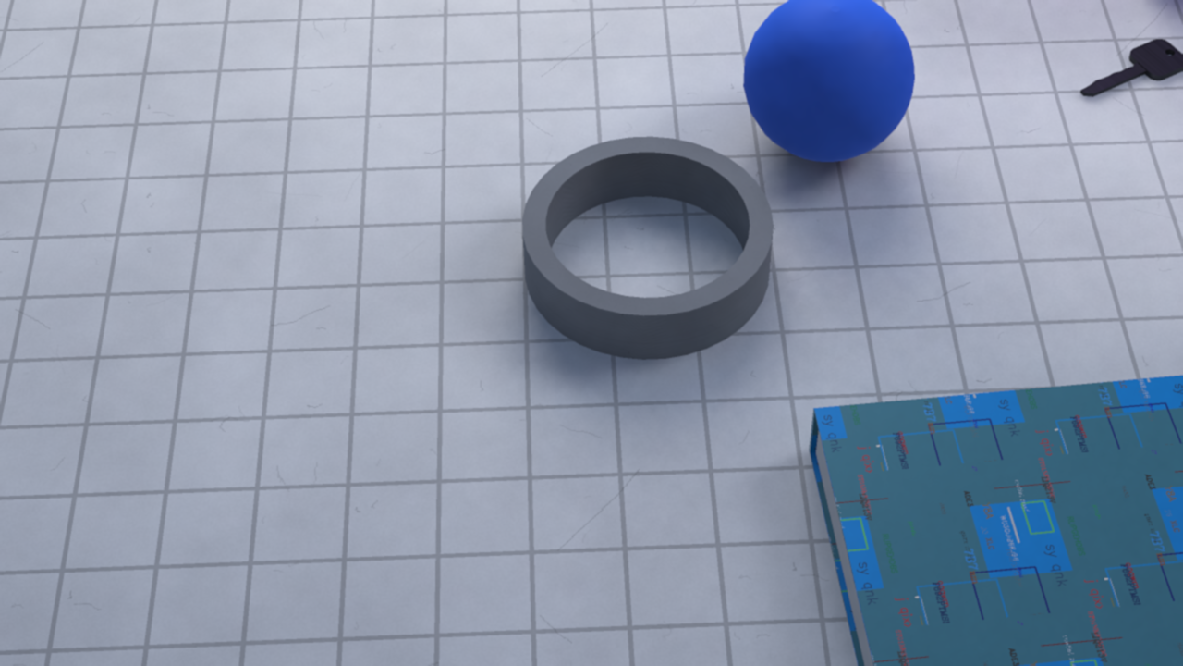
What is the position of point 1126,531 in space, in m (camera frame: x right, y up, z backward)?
(0.173, -0.064, -0.644)

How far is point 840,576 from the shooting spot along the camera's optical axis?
2.171 feet

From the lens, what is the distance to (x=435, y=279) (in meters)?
0.755

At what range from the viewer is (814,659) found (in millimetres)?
642

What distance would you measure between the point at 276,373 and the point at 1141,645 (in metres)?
0.316

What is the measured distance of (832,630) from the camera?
2.129ft

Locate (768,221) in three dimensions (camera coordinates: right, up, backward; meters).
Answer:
(0.066, 0.041, -0.739)

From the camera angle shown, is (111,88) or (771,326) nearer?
(771,326)

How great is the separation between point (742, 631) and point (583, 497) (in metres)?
0.076

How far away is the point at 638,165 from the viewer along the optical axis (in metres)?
0.770

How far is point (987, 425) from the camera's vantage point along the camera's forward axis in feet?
2.212

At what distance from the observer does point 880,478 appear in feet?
2.164

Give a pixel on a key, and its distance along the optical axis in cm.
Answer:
(1143, 63), 82.8 cm

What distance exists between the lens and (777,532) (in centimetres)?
67.5

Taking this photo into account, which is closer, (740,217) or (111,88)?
(740,217)

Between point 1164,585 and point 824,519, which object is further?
point 824,519

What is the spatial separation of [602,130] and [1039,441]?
23.4 cm

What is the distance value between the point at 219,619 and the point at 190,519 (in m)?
0.043
